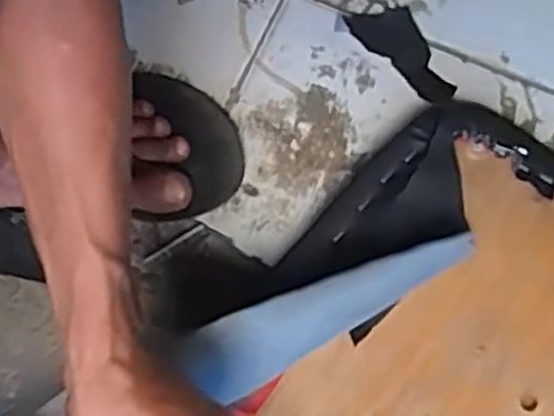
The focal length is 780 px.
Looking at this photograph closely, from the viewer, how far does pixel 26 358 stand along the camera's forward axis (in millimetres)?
573

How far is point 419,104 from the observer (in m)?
0.59

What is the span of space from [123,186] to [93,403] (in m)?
0.11

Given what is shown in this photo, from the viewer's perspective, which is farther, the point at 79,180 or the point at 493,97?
the point at 493,97

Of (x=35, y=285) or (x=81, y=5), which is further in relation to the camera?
(x=35, y=285)

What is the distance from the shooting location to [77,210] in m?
0.37

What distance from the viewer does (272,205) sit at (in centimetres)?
58.7

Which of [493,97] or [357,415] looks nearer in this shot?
[357,415]

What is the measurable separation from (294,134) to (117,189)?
239 mm

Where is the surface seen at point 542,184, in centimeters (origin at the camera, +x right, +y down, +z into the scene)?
(19.3, -1.7, 56.6)

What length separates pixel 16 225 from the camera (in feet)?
1.94

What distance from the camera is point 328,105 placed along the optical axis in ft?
2.00

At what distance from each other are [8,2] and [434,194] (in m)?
0.33

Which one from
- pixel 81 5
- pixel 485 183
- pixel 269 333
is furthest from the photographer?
pixel 485 183

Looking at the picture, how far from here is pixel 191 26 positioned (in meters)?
0.62

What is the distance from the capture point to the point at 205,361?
1.586ft

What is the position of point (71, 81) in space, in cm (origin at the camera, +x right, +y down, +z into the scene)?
(-9.5, -5.9, 35.7)

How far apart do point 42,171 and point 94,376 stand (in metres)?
0.10

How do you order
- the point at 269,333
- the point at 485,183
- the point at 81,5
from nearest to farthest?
the point at 81,5 < the point at 269,333 < the point at 485,183

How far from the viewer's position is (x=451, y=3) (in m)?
0.63

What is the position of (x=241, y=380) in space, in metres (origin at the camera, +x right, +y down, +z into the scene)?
(-0.022, 0.108, 0.494)

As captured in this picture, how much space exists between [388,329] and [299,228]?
101mm

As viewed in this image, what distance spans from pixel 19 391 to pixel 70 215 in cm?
24.5
